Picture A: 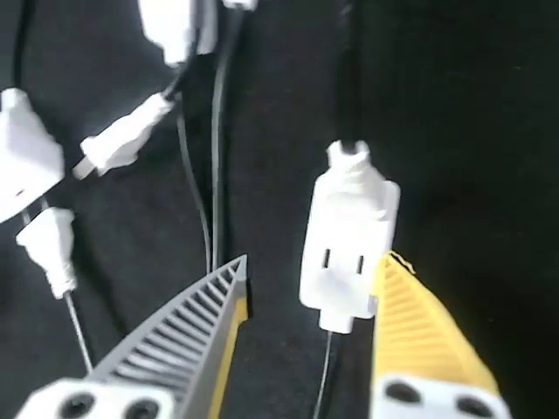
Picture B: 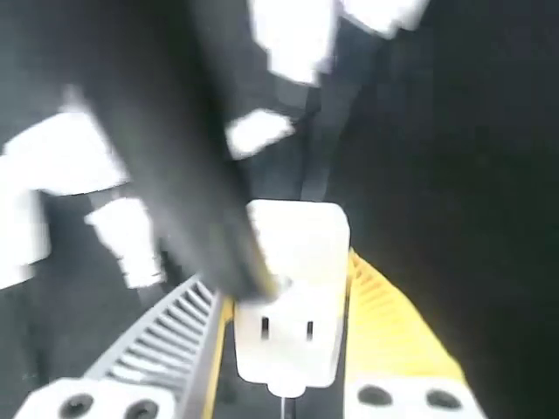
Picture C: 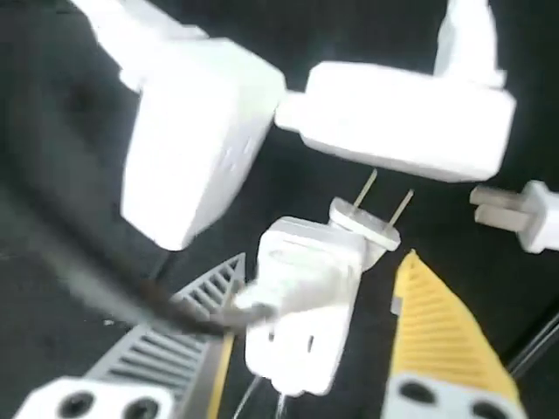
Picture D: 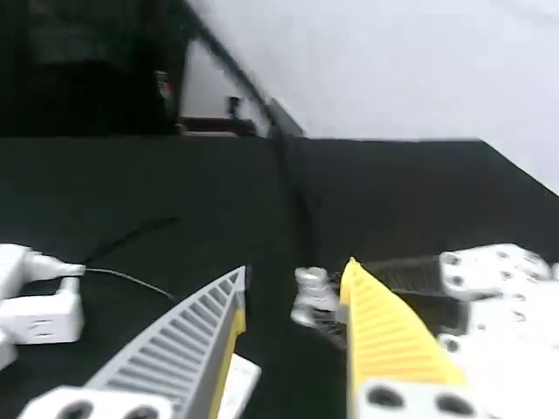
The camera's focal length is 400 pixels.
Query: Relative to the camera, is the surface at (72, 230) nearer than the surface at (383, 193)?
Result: Yes
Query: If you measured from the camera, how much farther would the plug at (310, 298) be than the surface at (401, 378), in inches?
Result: About 4.7 inches
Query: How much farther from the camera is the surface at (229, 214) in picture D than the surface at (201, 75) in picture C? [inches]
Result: 14.6 inches
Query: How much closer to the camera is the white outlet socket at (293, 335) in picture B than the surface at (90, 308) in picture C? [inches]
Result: 1.6 inches
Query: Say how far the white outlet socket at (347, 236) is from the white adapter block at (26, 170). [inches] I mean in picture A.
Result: About 5.8 inches
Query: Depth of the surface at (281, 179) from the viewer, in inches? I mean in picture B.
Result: About 7.3 inches
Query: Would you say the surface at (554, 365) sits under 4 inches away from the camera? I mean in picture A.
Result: No
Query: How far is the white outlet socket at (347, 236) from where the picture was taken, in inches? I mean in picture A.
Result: About 6.0 inches
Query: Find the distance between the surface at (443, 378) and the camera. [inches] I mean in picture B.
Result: About 3.0 inches
